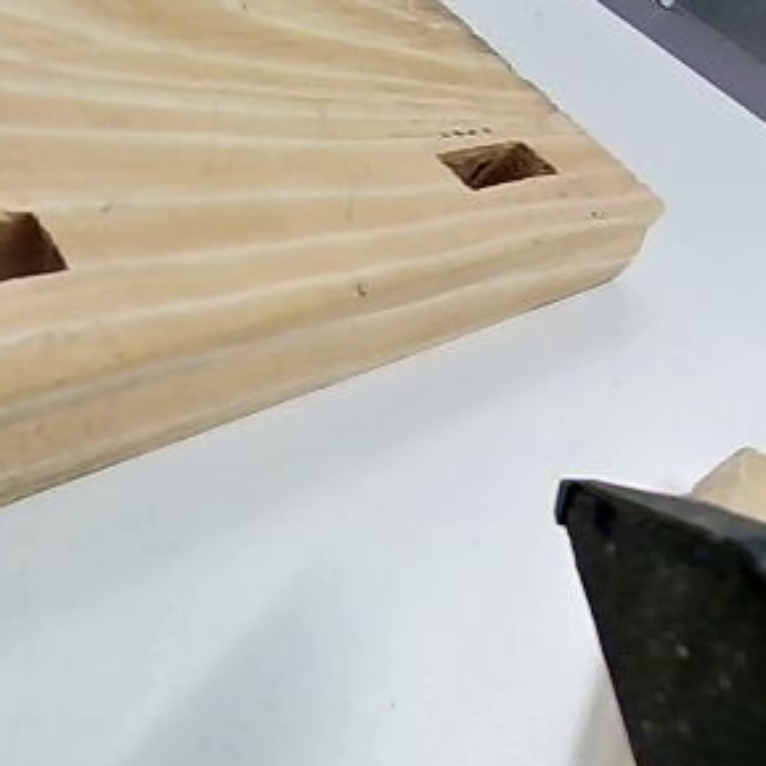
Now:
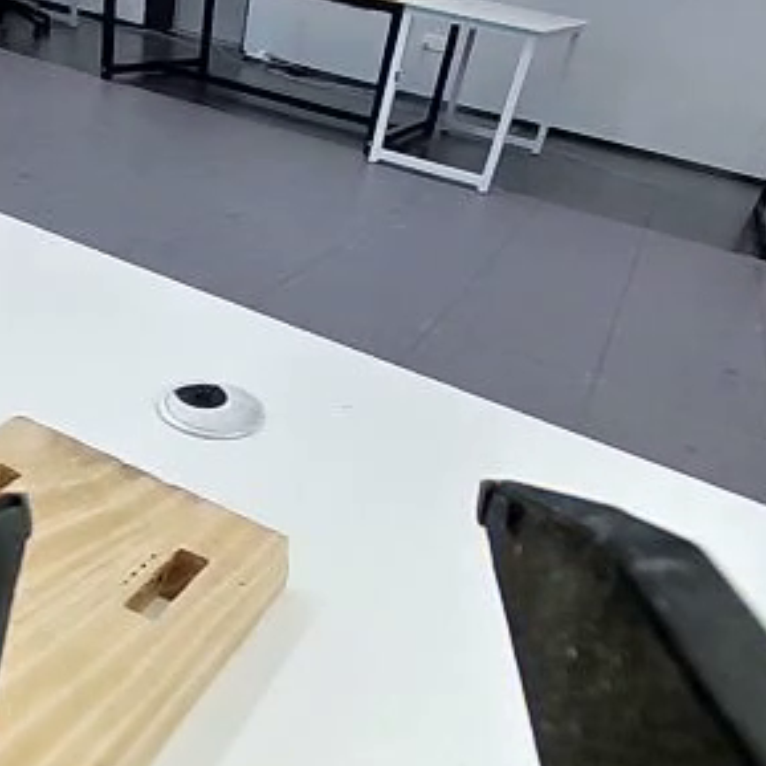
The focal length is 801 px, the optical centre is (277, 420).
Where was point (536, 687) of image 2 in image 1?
on the gripper
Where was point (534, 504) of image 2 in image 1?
on the gripper
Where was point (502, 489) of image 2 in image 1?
on the gripper
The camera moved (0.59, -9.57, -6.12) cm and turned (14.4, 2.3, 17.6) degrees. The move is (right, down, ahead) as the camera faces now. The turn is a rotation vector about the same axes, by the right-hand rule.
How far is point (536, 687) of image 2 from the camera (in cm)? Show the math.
In image 1: it moves with the camera, so can't triangulate
Depth by eye ≈ 8.4 cm
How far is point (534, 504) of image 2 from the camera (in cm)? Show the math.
In image 1: it moves with the camera, so can't triangulate
Depth by eye ≈ 8.8 cm
